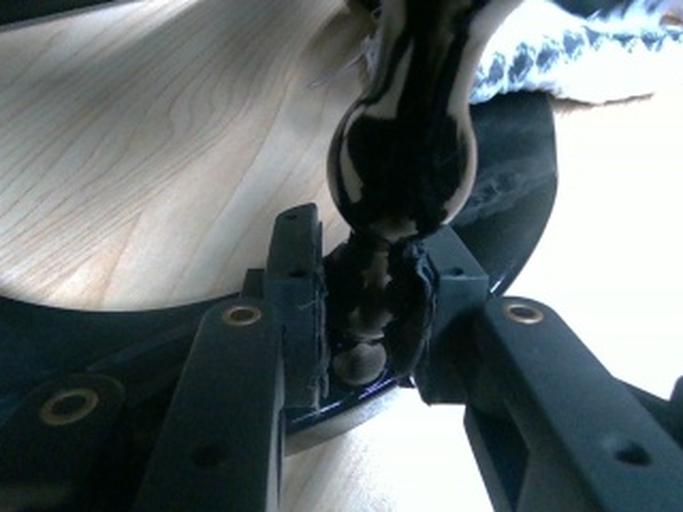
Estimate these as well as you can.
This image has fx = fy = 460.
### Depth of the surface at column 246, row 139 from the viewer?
164 mm.

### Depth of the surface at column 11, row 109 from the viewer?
163 mm.

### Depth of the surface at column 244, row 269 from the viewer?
135 mm.

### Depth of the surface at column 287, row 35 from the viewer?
199 mm.

